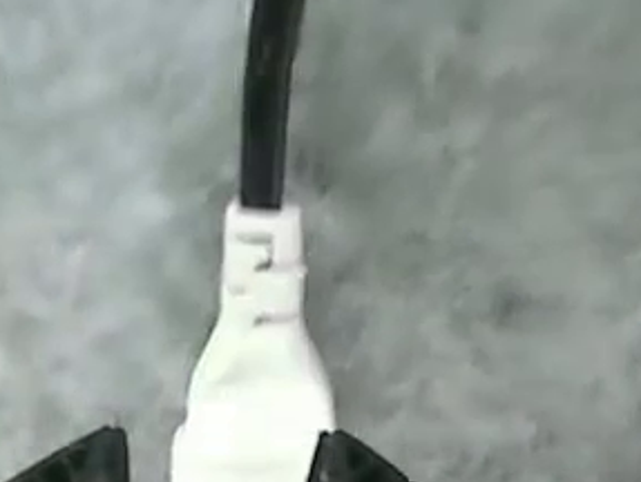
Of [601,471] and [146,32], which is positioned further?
[601,471]

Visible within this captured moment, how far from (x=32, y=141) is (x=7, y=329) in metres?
0.027

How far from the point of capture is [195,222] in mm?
132

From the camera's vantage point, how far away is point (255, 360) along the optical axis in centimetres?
13.5

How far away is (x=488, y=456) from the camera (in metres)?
0.150

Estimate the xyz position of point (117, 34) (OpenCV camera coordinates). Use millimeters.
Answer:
(-25, -25, 123)

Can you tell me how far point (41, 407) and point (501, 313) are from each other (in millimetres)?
66

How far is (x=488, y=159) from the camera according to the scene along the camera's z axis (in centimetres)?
13.2

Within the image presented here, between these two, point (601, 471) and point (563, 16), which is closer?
point (563, 16)

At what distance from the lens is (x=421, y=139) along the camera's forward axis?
13.1 centimetres

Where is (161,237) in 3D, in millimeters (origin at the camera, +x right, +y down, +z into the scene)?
(-21, -1, 133)

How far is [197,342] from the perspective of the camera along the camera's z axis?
0.139 metres

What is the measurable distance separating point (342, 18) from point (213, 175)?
2.5 centimetres

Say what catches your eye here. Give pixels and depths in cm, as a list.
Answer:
- white two-prong plug (251,393): 13.6 cm

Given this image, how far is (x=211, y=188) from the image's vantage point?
131 mm

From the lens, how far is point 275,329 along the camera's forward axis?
0.132m

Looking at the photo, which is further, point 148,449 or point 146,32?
point 148,449
